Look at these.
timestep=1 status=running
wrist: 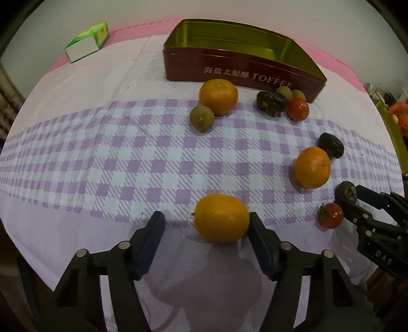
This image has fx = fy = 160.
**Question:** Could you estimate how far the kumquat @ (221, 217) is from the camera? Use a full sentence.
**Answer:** The distance between the lens and the kumquat @ (221, 217) is 4 inches.

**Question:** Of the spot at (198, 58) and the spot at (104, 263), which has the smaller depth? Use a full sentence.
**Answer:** Of the spot at (198, 58) and the spot at (104, 263), the shallower in depth is the spot at (104, 263).

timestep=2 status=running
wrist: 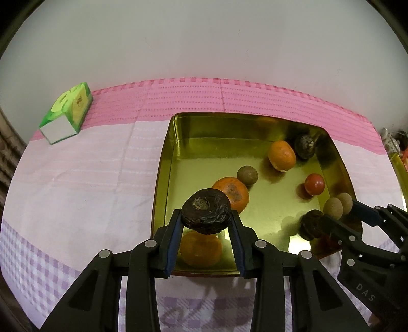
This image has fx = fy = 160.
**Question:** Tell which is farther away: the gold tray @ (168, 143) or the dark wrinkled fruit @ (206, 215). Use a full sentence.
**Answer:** In this photo, of the gold tray @ (168, 143) and the dark wrinkled fruit @ (206, 215), the more distant one is the gold tray.

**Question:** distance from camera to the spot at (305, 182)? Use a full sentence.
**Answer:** The range from the camera to the spot at (305, 182) is 7 inches.

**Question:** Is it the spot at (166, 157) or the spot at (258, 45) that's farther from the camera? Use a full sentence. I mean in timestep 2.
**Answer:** From the camera's viewpoint, the farther of the spot at (166, 157) and the spot at (258, 45) is the spot at (258, 45).

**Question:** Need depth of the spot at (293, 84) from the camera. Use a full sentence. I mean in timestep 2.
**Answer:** Measured from the camera, the spot at (293, 84) is 12 inches away.

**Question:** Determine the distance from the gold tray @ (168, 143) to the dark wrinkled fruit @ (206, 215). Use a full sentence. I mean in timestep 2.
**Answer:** The distance separating the gold tray @ (168, 143) and the dark wrinkled fruit @ (206, 215) is roughly 4 inches.

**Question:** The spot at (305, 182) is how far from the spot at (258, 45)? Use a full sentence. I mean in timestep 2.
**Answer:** The Euclidean distance from the spot at (258, 45) to the spot at (305, 182) measures 12 inches.

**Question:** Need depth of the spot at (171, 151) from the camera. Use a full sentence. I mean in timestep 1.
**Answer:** The distance between the lens and the spot at (171, 151) is 6 inches.

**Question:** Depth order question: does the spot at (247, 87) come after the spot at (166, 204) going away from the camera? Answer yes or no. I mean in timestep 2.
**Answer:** yes

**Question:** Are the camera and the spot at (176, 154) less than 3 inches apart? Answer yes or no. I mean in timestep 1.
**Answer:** no

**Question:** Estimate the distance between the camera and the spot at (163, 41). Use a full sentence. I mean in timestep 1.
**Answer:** From the lens, the spot at (163, 41) is about 9 inches away.

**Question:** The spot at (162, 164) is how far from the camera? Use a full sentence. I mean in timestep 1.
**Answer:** The spot at (162, 164) sits 5 inches from the camera.

